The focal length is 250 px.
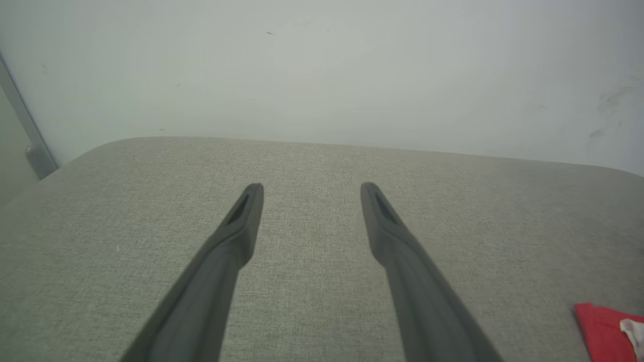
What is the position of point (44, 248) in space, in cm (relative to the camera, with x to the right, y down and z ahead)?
(-25.5, 7.0, 21.6)

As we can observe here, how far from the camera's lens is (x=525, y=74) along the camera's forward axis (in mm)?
532

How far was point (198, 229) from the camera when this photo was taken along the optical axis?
0.794 ft

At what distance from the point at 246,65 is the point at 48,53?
1.421 ft

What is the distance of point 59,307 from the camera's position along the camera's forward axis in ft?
0.567

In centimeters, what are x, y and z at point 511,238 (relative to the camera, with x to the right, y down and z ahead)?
(20.8, 7.0, 26.0)

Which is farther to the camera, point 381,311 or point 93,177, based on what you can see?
point 93,177

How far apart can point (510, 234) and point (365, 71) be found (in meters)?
0.402

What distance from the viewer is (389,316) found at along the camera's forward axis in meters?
0.185

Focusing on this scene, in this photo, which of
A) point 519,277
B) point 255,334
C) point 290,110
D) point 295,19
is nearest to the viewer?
point 255,334

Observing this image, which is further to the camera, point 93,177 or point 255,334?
point 93,177

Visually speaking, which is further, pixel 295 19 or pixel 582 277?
pixel 295 19

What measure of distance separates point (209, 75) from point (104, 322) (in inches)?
19.22

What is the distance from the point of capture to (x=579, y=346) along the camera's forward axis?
0.174m

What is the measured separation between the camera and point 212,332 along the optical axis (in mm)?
60

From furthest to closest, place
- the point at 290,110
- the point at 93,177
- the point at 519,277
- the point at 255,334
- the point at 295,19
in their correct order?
the point at 290,110
the point at 295,19
the point at 93,177
the point at 519,277
the point at 255,334

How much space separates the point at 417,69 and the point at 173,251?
1.784ft

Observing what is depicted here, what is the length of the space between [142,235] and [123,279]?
0.047 metres

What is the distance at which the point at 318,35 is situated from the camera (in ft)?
1.606

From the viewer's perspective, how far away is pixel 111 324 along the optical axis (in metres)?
0.168

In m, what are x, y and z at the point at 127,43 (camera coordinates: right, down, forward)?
(-0.396, -0.268, 0.492)

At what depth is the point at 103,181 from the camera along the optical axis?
0.306 m

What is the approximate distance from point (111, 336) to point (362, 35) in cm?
55.8
